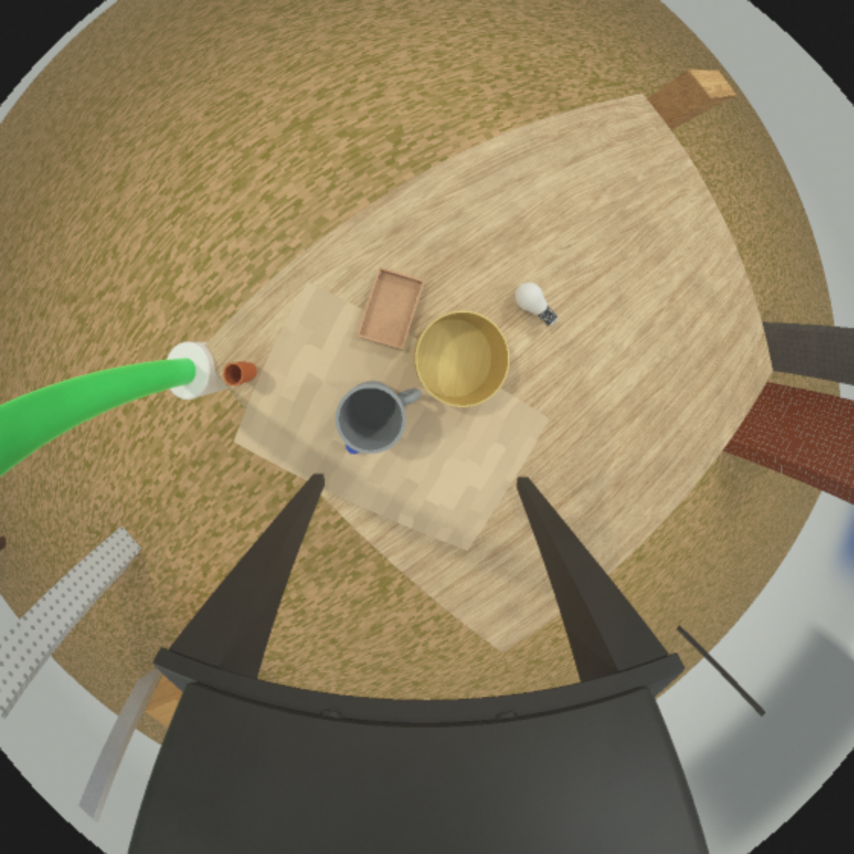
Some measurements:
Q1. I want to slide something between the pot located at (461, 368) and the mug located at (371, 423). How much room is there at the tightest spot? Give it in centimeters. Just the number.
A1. 0.7

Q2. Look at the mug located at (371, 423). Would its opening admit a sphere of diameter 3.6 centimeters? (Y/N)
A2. Y

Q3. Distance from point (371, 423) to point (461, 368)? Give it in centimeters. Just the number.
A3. 15.7

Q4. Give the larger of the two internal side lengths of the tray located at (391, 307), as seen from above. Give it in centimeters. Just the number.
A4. 9.9

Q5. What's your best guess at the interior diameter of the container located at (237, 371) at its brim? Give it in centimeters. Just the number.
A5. 2.7

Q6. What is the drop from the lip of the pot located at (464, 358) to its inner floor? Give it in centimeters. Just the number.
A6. 6.0

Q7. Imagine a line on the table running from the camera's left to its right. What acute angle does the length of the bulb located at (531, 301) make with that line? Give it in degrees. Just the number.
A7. 40

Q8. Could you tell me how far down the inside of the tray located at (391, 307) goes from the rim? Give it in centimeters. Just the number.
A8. 1.2

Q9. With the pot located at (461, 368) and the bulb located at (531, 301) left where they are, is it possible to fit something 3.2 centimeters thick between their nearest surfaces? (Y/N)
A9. Y

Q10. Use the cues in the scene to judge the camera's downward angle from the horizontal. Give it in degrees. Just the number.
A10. 75

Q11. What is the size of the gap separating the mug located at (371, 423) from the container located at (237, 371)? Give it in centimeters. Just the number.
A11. 14.3

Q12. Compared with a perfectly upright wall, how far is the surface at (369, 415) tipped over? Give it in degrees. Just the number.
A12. 90

